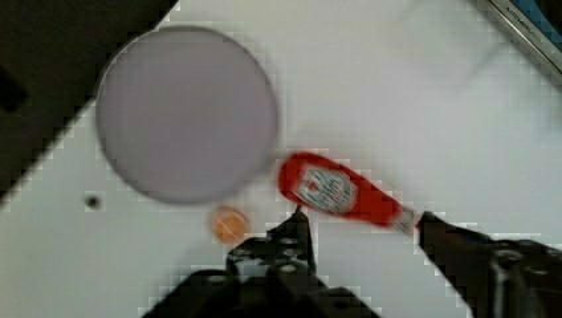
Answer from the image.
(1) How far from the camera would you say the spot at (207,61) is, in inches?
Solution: 22in.
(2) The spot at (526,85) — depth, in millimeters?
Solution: 588mm.
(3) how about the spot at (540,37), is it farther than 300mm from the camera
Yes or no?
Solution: Yes.
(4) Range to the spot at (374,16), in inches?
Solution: 23in.
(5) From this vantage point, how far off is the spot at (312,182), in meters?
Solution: 0.53m.
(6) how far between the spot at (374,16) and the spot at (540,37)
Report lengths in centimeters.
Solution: 23cm.
